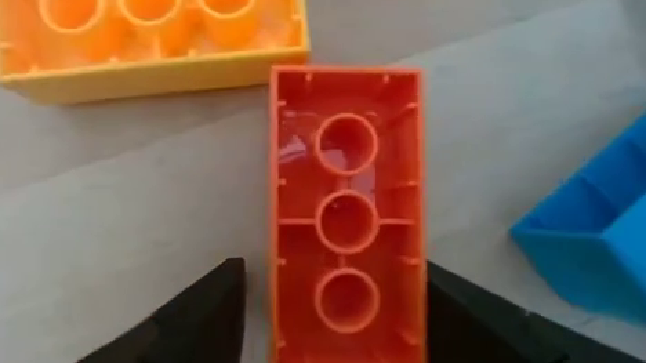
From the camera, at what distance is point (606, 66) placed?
0.421 feet

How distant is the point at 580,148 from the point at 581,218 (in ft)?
0.078

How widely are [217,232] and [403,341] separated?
52 millimetres

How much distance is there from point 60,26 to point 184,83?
0.026 m

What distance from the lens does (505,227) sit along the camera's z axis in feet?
0.399

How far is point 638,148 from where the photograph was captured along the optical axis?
11.4 cm

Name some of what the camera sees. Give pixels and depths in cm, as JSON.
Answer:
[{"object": "blue brick", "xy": [635, 238], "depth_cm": 9.0}, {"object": "yellow-orange brick", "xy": [149, 10], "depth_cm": 8.7}, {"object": "orange brick", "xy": [347, 258], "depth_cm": 8.9}]

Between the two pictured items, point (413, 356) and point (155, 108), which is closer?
point (413, 356)

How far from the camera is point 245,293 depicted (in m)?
0.103

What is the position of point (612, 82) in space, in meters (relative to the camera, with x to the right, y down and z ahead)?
(0.077, -0.027, 0.128)

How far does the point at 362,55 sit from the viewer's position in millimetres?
119

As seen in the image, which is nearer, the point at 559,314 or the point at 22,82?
the point at 22,82

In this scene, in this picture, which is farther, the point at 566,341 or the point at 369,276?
the point at 369,276

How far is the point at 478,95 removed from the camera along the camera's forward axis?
0.123m

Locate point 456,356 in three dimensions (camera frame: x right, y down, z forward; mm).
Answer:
(24, 31, 81)

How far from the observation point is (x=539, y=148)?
0.407ft

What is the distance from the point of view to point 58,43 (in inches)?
3.31

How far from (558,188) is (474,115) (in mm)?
29
